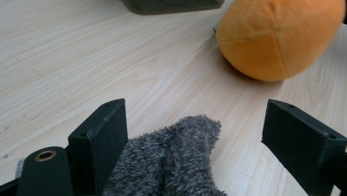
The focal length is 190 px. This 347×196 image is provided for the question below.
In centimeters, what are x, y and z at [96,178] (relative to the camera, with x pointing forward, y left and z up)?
(6.7, 2.6, -2.8)

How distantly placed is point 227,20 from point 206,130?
138mm

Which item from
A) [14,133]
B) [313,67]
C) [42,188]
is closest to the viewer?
[42,188]

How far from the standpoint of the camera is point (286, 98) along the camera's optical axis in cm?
22.9

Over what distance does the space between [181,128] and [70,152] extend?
89 mm

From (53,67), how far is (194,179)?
0.624 feet

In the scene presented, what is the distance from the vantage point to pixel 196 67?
24.2 centimetres

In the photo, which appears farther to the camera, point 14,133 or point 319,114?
point 319,114

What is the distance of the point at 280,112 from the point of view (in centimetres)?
8.5

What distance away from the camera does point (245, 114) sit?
201 millimetres

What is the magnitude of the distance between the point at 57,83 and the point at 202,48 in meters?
0.184

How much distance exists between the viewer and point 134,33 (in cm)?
27.3

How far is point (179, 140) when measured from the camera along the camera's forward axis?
0.134m

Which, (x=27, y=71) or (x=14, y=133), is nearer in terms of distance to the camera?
(x=14, y=133)

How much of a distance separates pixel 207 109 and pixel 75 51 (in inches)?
6.58

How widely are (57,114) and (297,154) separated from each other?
0.585 feet

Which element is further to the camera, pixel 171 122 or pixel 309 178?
pixel 171 122

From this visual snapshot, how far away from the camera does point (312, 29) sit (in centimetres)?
16.7

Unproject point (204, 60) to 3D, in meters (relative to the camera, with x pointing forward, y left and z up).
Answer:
(0.254, -0.041, 0.049)

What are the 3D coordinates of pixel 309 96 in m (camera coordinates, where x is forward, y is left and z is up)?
(0.238, -0.172, 0.002)

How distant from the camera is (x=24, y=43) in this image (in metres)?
0.225

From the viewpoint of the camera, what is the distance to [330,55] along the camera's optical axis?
320mm

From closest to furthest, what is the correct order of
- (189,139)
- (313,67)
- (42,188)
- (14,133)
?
(42,188) < (189,139) < (14,133) < (313,67)
